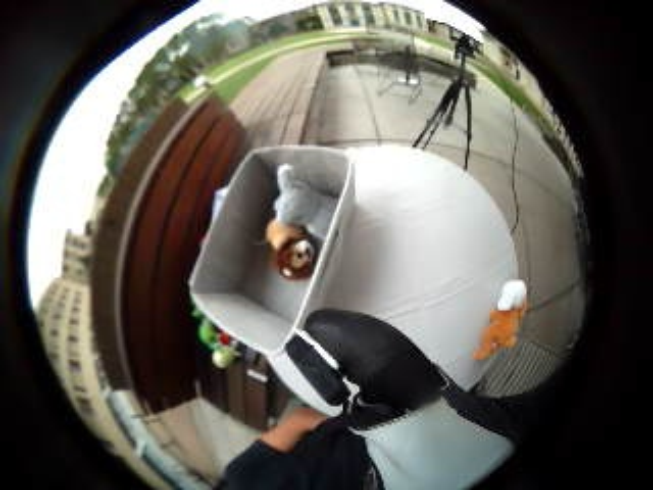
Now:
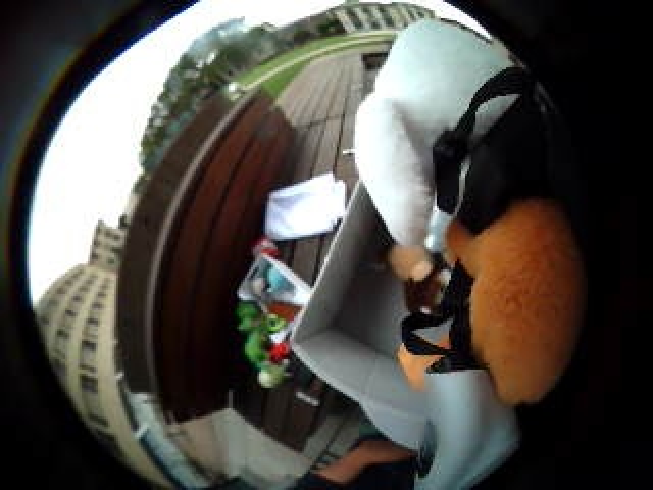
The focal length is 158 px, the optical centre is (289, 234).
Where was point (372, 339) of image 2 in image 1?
[268, 301]
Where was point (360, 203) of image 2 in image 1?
[246, 192]
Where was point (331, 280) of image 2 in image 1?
[225, 251]
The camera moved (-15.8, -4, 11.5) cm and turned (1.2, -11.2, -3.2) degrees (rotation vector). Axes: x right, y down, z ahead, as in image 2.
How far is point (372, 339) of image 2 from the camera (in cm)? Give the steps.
Match in image 1: (268, 301)
Lens distortion: too large to triangulate
Depth by eye: about 26.2 cm
